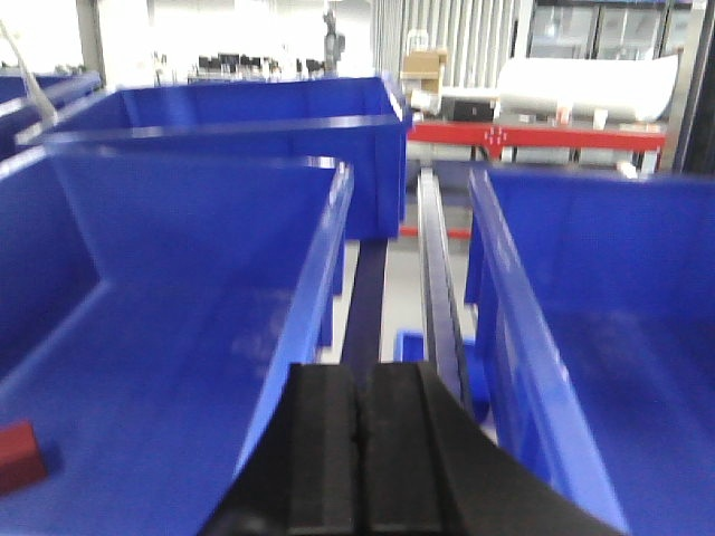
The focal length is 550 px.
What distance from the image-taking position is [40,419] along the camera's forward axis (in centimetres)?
48.0

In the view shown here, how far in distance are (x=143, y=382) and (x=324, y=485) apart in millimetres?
498

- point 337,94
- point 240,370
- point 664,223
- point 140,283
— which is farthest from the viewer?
point 337,94

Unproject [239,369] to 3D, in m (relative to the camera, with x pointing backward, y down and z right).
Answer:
(-0.544, 0.117, -0.116)

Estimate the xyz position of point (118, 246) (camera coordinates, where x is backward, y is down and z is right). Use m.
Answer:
(-0.655, -0.005, -0.280)

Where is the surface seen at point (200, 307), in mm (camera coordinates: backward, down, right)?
(-636, 66, -180)

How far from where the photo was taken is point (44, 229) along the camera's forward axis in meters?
0.599

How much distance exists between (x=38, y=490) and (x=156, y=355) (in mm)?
166

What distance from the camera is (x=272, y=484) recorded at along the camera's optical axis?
79mm

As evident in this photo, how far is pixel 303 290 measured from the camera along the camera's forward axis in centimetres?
37.3

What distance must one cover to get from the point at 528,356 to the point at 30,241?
51.5 centimetres

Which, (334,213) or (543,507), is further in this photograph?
(334,213)

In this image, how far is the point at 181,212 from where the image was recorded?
62.9 cm

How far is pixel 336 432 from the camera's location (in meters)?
0.090

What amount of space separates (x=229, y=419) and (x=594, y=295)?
0.421 meters

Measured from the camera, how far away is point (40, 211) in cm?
59.3

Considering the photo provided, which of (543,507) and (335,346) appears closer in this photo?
(543,507)

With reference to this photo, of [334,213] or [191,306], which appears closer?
[334,213]

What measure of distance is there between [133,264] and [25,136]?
0.680 ft

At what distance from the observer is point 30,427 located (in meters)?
0.429

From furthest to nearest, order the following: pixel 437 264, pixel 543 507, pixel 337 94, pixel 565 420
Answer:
pixel 337 94 → pixel 437 264 → pixel 565 420 → pixel 543 507

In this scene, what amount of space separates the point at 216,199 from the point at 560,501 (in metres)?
0.582

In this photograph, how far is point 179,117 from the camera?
0.959 meters
